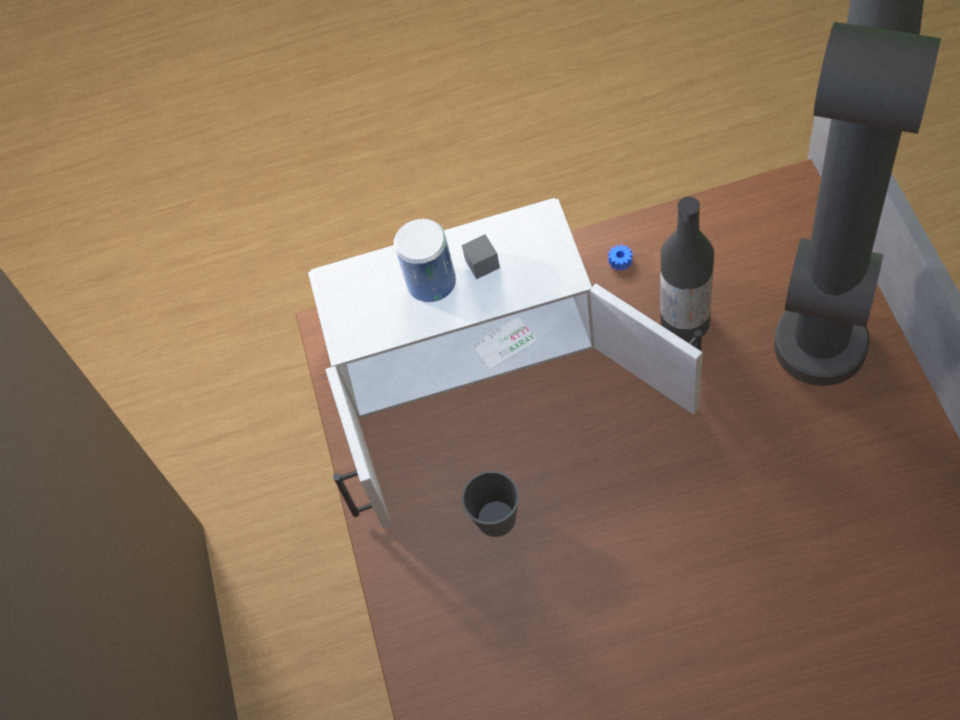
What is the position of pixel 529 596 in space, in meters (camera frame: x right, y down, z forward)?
(0.069, 0.331, 1.832)

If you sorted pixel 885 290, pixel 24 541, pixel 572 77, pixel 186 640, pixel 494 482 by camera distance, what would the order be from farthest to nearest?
1. pixel 572 77
2. pixel 186 640
3. pixel 885 290
4. pixel 494 482
5. pixel 24 541

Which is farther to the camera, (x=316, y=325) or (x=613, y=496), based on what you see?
(x=316, y=325)

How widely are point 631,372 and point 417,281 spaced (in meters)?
0.371

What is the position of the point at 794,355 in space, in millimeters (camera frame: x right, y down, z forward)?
(463, -7, 1929)

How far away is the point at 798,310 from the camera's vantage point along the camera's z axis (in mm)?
1813

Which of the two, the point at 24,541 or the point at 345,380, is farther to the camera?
the point at 345,380

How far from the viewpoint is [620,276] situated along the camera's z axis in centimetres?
207.5

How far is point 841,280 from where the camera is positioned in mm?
1732

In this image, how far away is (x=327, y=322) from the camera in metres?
1.895

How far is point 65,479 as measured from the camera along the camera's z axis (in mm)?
1852

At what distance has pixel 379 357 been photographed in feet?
6.705

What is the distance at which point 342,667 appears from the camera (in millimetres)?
2485

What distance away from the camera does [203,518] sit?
2674mm

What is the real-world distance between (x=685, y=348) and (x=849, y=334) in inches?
10.45

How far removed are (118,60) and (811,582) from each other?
233.2 centimetres

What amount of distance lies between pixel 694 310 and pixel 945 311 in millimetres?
348
